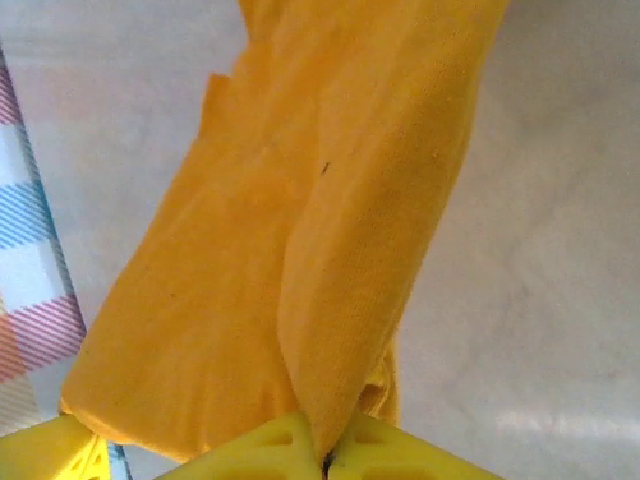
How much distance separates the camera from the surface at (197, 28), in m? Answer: 0.379
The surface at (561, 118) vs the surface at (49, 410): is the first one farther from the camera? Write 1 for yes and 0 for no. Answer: 0
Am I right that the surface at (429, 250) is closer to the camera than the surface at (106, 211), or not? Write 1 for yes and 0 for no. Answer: 1
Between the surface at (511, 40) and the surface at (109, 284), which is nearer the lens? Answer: surface at (511, 40)
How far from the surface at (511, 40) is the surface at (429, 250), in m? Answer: 0.114
